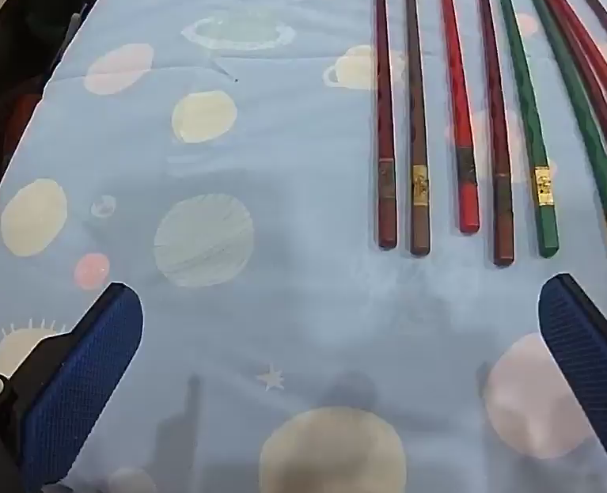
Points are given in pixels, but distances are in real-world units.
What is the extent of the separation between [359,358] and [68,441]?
118mm

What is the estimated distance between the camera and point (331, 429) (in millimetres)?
171

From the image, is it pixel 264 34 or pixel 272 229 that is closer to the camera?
pixel 272 229

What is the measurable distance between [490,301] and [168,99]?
19.4 cm

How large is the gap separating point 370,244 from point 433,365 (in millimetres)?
56

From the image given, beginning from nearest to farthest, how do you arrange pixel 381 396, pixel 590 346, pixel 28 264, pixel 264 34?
pixel 590 346 → pixel 381 396 → pixel 28 264 → pixel 264 34

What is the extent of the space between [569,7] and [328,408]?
250 mm

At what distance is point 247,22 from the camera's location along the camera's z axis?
27.1 cm

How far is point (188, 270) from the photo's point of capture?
20.9cm

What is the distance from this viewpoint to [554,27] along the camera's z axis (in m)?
0.23

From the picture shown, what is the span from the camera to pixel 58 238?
0.23m

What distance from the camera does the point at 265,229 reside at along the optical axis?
210mm

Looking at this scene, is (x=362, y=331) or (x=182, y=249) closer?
(x=362, y=331)

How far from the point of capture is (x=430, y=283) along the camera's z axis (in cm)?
18.7

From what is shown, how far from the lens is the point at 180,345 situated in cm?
19.4

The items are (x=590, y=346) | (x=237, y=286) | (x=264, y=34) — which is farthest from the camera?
(x=264, y=34)

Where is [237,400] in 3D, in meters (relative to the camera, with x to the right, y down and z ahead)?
(-0.025, 0.060, 0.181)

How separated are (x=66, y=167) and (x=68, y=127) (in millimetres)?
30

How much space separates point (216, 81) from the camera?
0.25 meters

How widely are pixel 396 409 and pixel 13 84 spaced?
706 mm

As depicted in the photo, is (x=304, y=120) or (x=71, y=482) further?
(x=304, y=120)

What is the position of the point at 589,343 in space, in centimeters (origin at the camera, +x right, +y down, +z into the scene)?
(5.5, 2.2, 8.4)

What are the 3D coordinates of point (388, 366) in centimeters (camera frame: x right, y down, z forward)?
(3.1, 4.6, 17.7)
